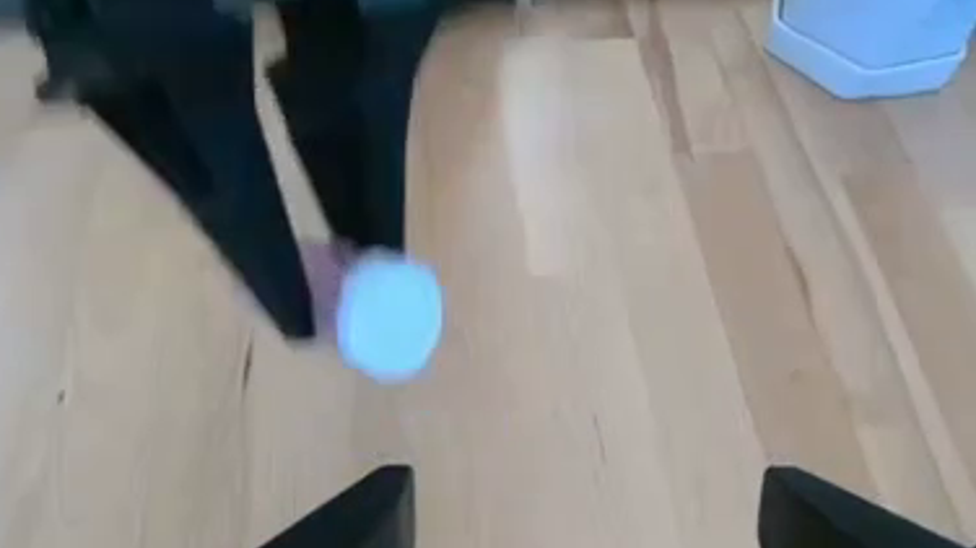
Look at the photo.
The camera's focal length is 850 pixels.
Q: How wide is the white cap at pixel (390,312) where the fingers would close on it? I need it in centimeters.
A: 2.3
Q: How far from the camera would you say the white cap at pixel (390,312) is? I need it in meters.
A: 0.188
